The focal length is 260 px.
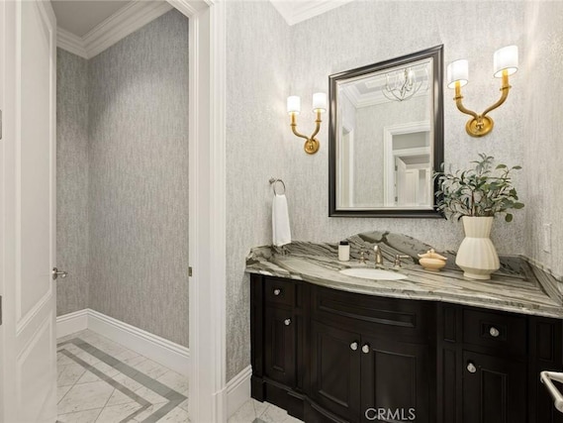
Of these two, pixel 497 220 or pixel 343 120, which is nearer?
pixel 497 220

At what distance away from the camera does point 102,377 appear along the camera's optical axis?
6.84 feet

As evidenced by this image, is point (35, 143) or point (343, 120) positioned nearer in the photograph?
point (35, 143)

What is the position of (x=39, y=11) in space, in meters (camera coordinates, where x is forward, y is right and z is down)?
(1.30, -1.13, -0.94)

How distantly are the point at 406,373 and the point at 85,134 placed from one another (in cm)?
357

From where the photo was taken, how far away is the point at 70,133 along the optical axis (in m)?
2.84

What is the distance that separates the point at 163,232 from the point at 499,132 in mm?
2480

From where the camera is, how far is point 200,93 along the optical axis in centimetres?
157

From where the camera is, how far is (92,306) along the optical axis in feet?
9.50

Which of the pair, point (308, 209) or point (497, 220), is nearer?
point (497, 220)

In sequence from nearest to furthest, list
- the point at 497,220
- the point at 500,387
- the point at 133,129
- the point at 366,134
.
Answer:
the point at 500,387 < the point at 497,220 < the point at 366,134 < the point at 133,129

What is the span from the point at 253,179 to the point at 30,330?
52.6 inches

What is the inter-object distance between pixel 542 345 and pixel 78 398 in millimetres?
2641

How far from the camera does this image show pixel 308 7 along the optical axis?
2138 millimetres

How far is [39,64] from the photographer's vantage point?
130cm

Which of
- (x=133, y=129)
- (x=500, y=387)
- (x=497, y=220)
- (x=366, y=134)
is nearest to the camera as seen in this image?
(x=500, y=387)

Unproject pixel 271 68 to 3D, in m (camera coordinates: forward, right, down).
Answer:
(2.06, -0.07, -1.11)

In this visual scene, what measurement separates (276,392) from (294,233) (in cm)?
114

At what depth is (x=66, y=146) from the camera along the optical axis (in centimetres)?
281

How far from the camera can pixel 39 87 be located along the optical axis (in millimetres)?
1295

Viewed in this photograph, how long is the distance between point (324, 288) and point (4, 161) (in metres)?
1.41

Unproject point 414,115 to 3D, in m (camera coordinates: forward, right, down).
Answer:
(1.77, 0.91, -0.66)

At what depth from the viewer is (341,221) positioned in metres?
2.05
